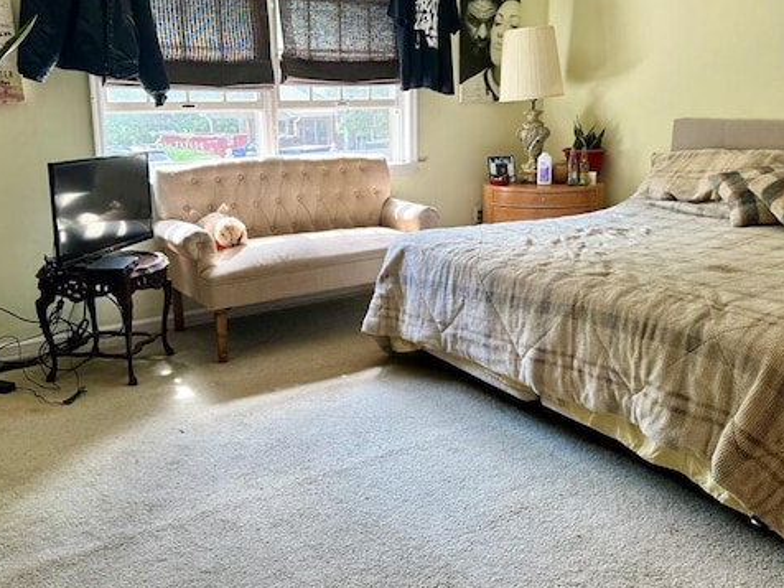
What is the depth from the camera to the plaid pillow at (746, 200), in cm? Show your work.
Edges: (717, 176), (776, 223)
Actual size across the view ~ 35.8 cm
Apparent size = sqrt((776 - 717)**2 + (223 - 176)**2) = 75 px
Focal length ~ 720 px
Distance = focal length * actual size / apparent size = 720 * 35.8 / 75 = 343.7 cm
